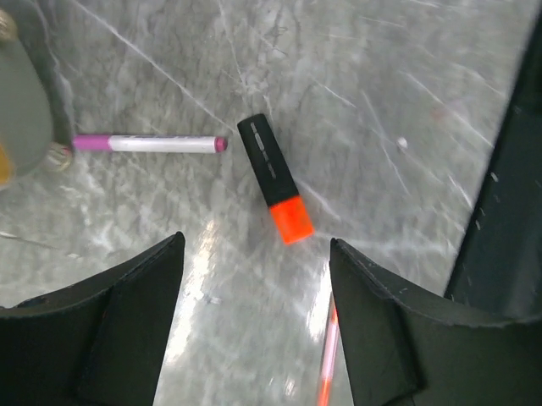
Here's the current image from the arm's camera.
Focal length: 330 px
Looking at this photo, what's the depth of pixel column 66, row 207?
Pixel column 66, row 207 sits about 27.9 centimeters away.

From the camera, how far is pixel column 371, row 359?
Around 9.0 centimeters.

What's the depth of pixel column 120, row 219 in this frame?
It's 27.9 centimeters away.

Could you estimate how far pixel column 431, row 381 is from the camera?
Pixel column 431, row 381 sits about 6.2 centimeters away.

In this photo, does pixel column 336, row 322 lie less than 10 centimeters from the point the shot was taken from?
No.

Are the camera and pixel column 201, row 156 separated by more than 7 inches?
Yes.

